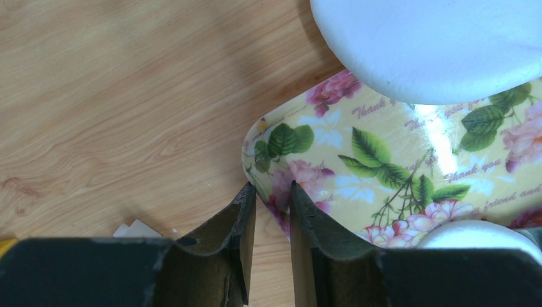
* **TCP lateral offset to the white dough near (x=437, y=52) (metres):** 0.056 to the right
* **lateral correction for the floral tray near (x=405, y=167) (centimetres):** 6.7 to the right
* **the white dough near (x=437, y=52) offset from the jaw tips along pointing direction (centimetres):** 0.5
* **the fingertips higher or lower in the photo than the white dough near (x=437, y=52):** lower
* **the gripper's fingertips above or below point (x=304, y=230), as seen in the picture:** above
